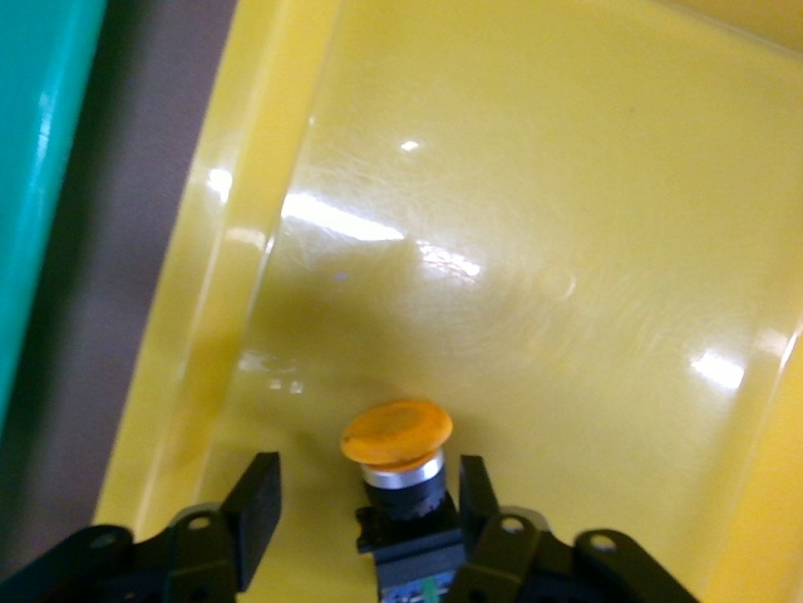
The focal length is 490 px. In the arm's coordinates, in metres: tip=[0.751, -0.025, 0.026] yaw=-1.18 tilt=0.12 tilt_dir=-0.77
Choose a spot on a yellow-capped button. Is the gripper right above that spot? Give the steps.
Yellow-capped button: pixel (394, 436)
Going straight down, the gripper lands at: (372, 480)
Offset right in the image ~ 0.007 m
Offset up in the image ~ 0.015 m
Image right, in the arm's axes = (cos(yaw), sin(yaw)) = (cos(-1.18), sin(-1.18)) = (0.381, -0.925)
Image up, in the arm's axes = (-sin(yaw), cos(yaw)) = (0.925, 0.381)
Move = offset right * image right + offset up * image up = 0.007 * (0.381, -0.925) + 0.015 * (0.925, 0.381) = (0.017, -0.001) m
New position = tip + move = (0.751, -0.025) + (0.017, -0.001) = (0.768, -0.026) m
Length of the move = sqrt(0.017**2 + (-0.001)**2) = 0.017 m
Lined up (within 0.02 m)? 0.017 < 0.02, so yes
